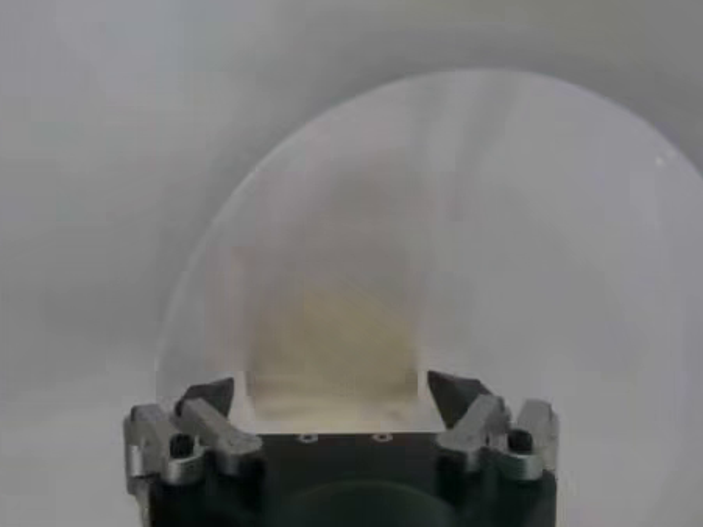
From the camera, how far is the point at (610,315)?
27.9 centimetres
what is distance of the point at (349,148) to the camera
24.3 centimetres
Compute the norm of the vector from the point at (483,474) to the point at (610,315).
16.2 centimetres
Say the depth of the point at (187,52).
23.0 centimetres
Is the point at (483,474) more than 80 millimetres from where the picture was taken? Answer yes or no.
yes
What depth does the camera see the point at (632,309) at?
28.0 centimetres
